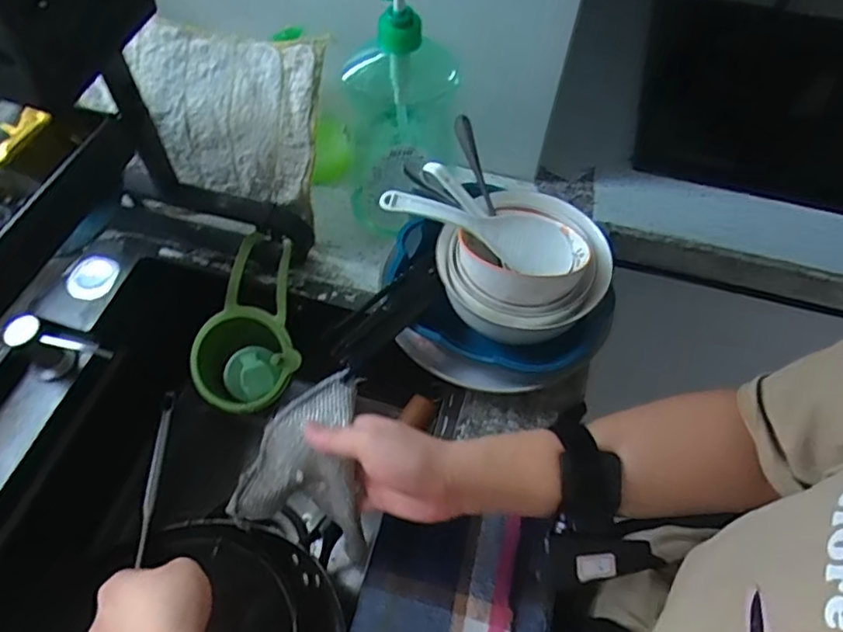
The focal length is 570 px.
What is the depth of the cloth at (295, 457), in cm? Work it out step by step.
Edge pixels: (348, 370), (348, 564)
True size ≈ 14.6 cm
Size in the image = 564 - 370 = 194 px
Depth = focal length * true size / size in the image = 570 * 14.6 / 194 = 42.9 cm
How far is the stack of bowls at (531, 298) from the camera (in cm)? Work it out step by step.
Edge pixels: (435, 264), (612, 264)
True size ≈ 15.9 cm
Size in the image = 612 - 435 = 177 px
Depth = focal length * true size / size in the image = 570 * 15.9 / 177 = 51.2 cm
